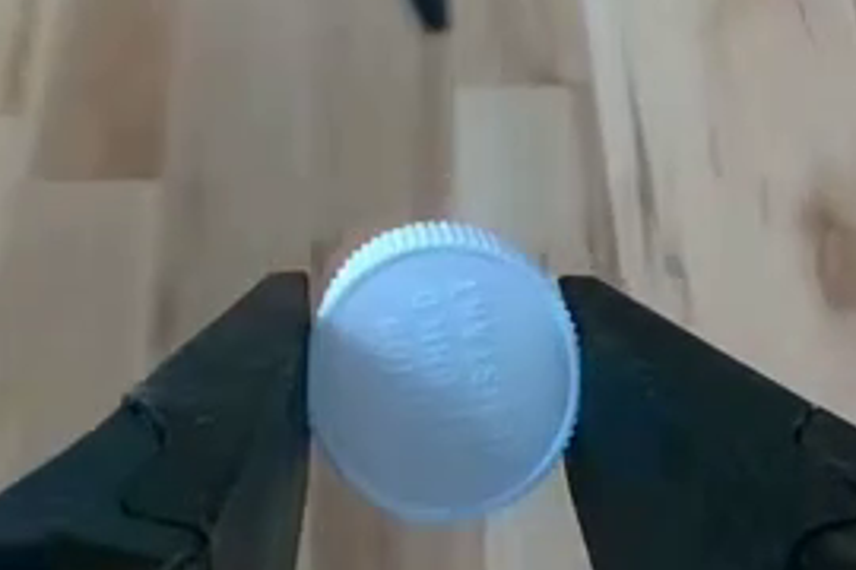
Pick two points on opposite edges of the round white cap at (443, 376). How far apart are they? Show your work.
Actual size ~ 2.8 cm
Edges: (443, 223), (443, 520)
Apparent size = 520 - 223 = 297 px
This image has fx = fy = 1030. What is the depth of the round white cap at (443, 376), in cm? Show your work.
Distance from the camera = focal length * actual size / apparent size = 1030 * 2.8 / 297 = 9.7 cm
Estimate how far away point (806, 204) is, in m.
0.299
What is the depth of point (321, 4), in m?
0.325
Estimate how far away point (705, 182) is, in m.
0.301
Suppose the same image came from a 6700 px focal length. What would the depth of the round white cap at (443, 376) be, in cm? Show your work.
Distance from the camera = focal length * actual size / apparent size = 6700 * 2.8 / 297 = 63.2 cm
